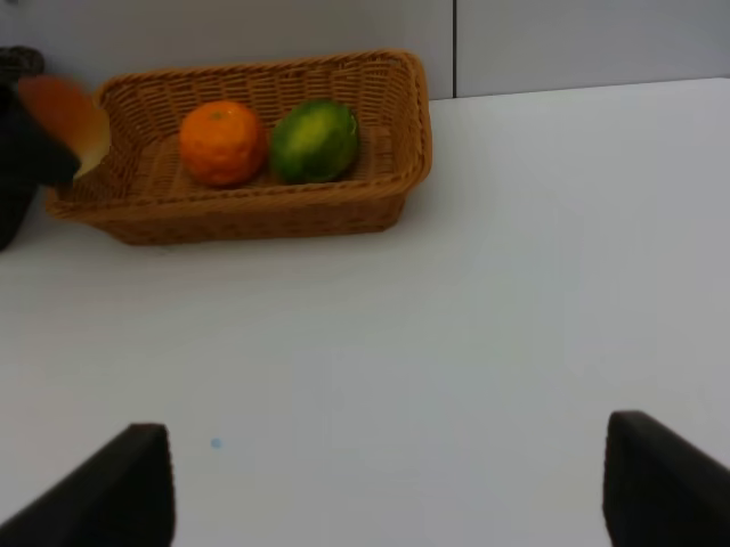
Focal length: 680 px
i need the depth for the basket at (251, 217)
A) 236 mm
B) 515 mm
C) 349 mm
B)
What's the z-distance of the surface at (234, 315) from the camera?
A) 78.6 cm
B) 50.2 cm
B)
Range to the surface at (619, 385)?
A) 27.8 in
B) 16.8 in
B)
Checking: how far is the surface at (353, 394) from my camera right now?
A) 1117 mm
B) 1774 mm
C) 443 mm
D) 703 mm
C)
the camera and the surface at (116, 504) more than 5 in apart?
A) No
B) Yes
A)
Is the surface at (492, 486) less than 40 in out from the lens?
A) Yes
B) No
A)
